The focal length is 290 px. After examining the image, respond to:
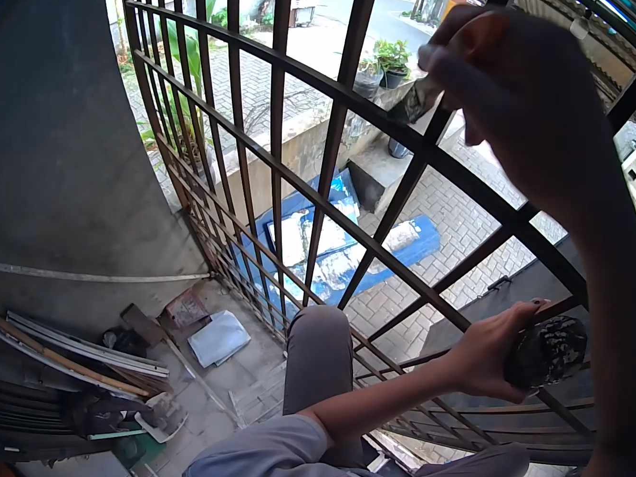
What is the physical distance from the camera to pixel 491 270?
8.531 feet

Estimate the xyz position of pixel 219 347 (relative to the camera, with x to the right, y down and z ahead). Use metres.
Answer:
(-0.659, 0.703, 1.758)

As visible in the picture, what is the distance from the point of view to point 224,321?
1.819m

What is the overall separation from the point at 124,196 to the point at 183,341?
1.143m

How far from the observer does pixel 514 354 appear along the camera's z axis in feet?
0.888

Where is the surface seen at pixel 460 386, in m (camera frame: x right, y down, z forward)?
(0.181, 0.195, 0.315)

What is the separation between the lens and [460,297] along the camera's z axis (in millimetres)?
2448

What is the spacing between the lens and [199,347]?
1.728 m

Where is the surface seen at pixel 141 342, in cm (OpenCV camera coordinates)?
(-110.9, 62.5, 149.8)

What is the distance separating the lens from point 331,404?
41.5cm

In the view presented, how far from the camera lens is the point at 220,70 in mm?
3523

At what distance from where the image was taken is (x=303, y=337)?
572mm

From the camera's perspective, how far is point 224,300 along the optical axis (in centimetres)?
198.9
